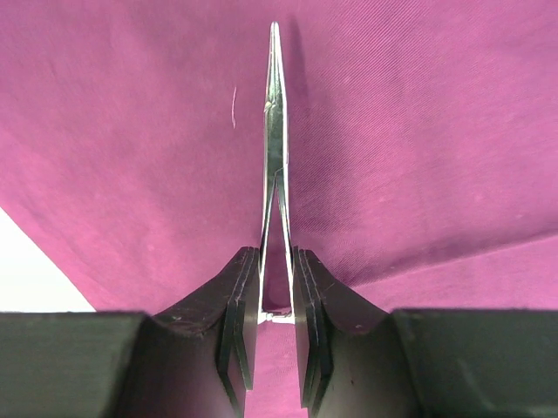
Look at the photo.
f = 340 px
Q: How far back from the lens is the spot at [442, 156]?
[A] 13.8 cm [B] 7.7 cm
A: [A]
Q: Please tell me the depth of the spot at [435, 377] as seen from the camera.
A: 3.1 cm.
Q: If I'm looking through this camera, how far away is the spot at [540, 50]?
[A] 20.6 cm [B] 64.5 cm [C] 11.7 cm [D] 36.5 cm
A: [C]
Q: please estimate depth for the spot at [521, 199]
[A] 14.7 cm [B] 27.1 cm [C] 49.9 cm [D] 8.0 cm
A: [A]
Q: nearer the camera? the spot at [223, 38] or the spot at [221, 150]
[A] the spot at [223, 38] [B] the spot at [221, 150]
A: [A]
